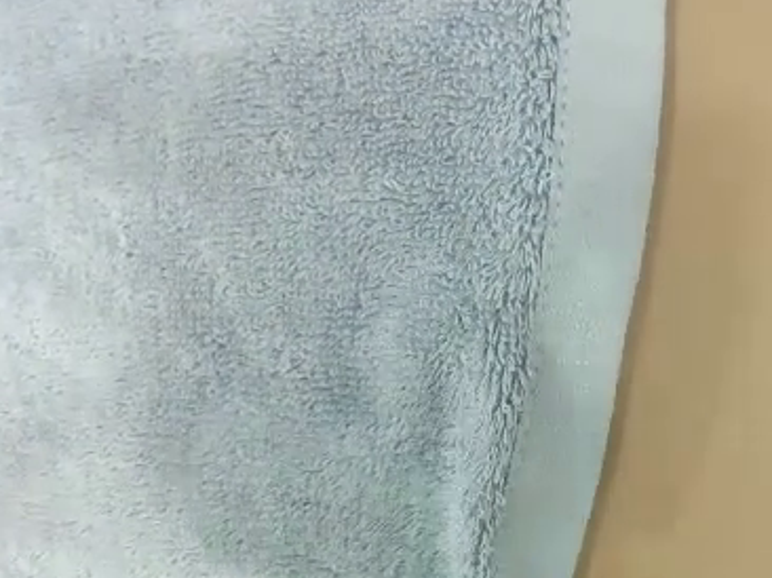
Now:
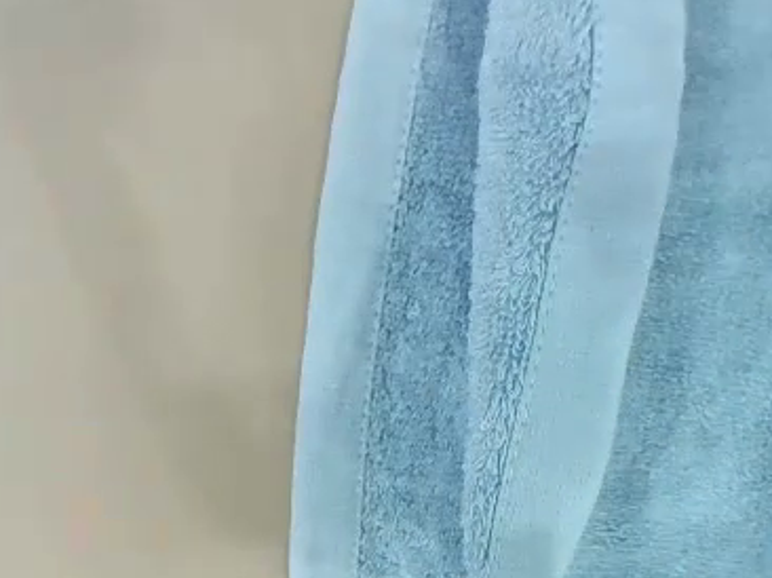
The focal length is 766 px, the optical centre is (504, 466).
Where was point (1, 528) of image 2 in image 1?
out of view
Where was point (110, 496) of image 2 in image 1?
out of view
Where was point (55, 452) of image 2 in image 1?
out of view
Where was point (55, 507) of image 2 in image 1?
out of view
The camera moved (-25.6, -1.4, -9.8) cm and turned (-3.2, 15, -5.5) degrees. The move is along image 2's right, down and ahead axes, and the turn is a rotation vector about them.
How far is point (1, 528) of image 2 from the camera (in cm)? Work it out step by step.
Match in image 1: out of view, so can't triangulate
Depth ≈ 18.4 cm
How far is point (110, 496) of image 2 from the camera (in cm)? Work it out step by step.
Match in image 1: out of view, so can't triangulate
Depth ≈ 18.6 cm
